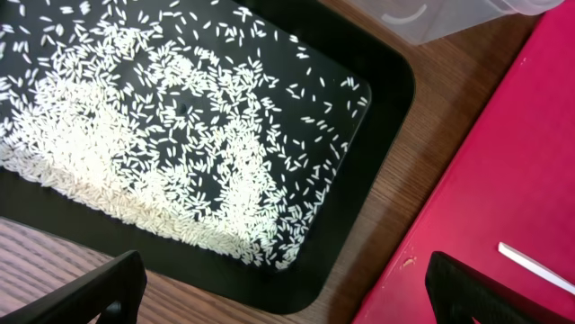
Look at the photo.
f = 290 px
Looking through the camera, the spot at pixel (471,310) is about 7cm away.
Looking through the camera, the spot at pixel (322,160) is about 22cm away.
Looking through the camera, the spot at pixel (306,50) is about 21cm away.
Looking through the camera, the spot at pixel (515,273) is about 27cm away.
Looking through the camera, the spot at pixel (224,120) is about 20cm away.
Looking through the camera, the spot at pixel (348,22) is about 17cm away.
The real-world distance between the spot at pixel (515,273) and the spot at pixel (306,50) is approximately 28cm.
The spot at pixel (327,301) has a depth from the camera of 24cm.
